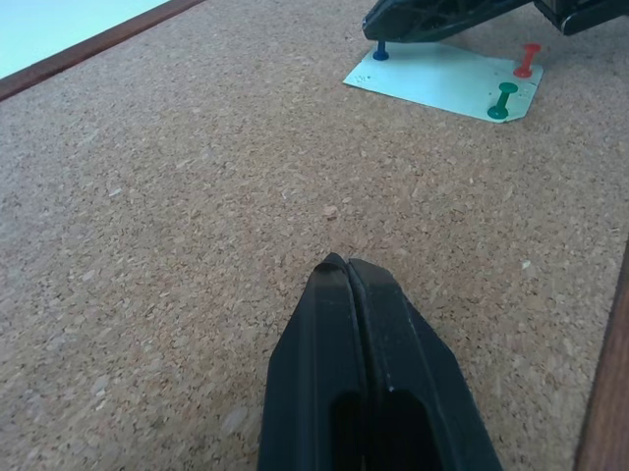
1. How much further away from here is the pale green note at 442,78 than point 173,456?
90 millimeters
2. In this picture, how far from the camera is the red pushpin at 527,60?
171 millimeters
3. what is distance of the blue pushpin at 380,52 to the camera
187 millimeters
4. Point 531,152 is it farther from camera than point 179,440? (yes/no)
yes
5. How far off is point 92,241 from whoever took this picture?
126 millimeters
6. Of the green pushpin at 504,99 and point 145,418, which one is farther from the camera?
the green pushpin at 504,99
